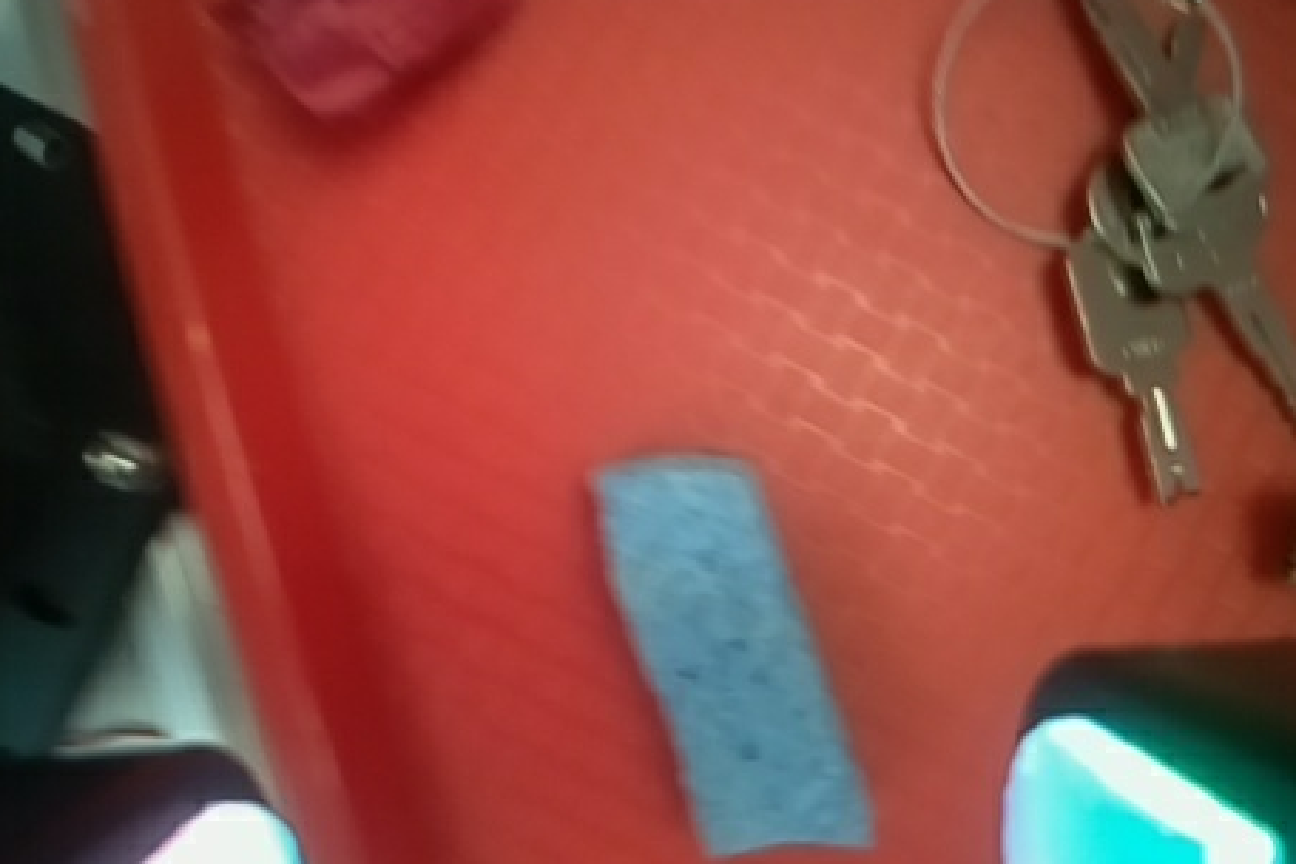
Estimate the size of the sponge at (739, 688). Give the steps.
Actual span ≈ 6.7 cm
Opposite edges: (658, 456), (794, 845)
Span in pixels = sqrt((794 - 658)^2 + (845 - 456)^2) = 412 px
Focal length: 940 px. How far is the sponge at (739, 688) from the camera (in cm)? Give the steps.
Distance from the camera = focal length * actual span / span in pixels = 940 * 6.7 / 412 = 15.3 cm
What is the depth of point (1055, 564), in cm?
17.0
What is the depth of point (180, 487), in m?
0.17
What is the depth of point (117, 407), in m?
0.16
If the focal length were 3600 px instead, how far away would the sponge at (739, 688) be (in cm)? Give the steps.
Distance from the camera = focal length * actual span / span in pixels = 3600 * 6.7 / 412 = 58.5 cm
